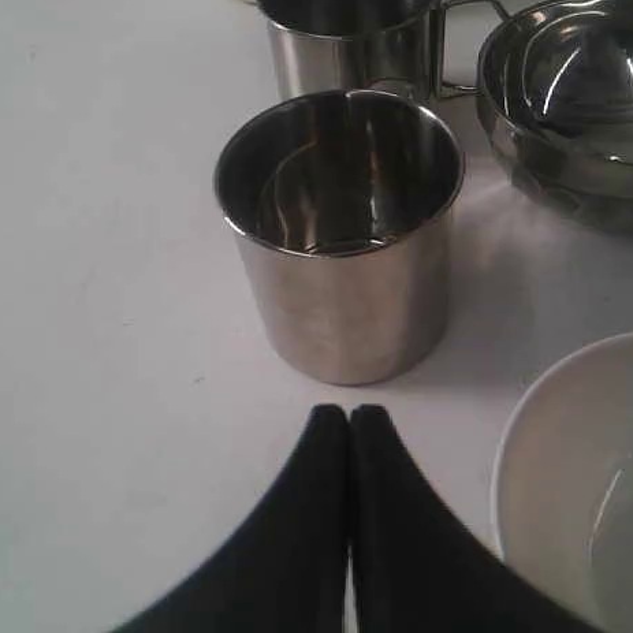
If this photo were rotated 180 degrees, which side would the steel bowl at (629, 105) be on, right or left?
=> left
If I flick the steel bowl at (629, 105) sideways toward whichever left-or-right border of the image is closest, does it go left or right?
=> right
